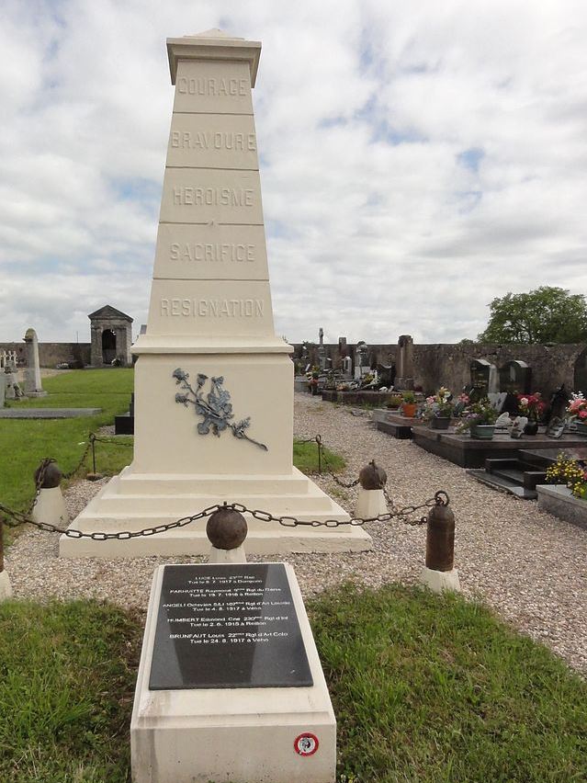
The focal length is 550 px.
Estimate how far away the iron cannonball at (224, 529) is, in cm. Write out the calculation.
Endpoints: (226, 507), (226, 551)
Real span ≈ 27.5 cm
Span in pixels = 551 − 507 = 44 px
Distance = focal length × real span ÷ span in pixels = 550 × 27.5 ÷ 44 = 343.8 cm
